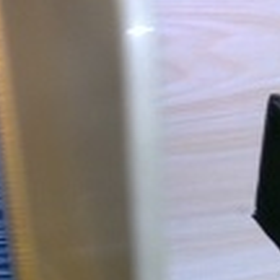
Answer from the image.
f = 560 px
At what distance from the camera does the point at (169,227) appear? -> Maybe 34.8 cm.
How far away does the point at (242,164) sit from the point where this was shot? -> Around 36.6 cm.
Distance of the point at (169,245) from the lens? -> Roughly 35.0 cm from the viewpoint.
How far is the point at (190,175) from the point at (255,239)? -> Just about 6.3 cm.
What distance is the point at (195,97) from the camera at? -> That's 34.7 cm.
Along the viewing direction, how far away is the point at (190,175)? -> Roughly 35.1 cm from the viewpoint.
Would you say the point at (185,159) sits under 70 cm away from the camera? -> yes
